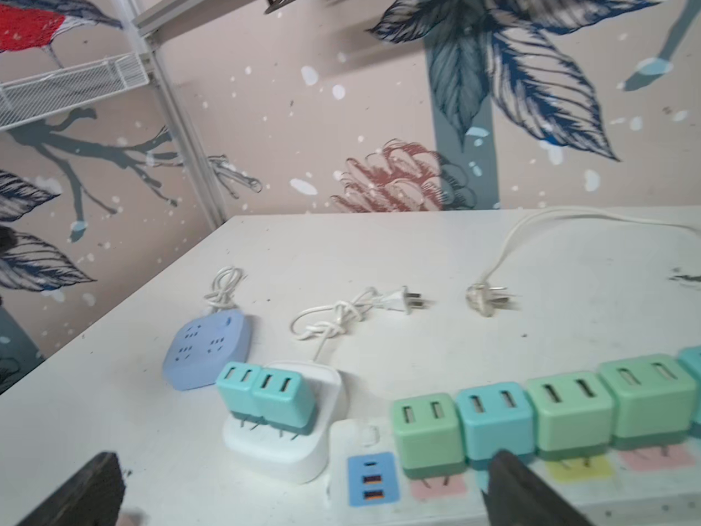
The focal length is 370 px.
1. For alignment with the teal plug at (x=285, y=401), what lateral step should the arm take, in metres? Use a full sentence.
Laterally, the teal plug at (x=285, y=401) lies away from the gripper tips by 0.011 m left.
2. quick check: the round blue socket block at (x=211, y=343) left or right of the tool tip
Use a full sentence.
To bring the tool in line with the round blue socket block at (x=211, y=343), nudge it left.
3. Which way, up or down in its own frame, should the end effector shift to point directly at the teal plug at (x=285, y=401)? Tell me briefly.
Move down.
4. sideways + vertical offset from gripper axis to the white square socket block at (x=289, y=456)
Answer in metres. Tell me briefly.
Go 0.009 m left and 0.178 m down.
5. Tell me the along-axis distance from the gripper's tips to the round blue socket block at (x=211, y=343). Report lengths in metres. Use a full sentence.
The forward offset of the round blue socket block at (x=211, y=343) from the gripper's fingertips along the approach axis is 0.298 m.
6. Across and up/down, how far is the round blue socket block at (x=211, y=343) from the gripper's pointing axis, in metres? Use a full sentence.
It's 0.107 m left and 0.204 m down in the gripper's frame.
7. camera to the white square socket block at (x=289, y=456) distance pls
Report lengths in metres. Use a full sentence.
The z-distance from the camera to the white square socket block at (x=289, y=456) is 0.294 m.
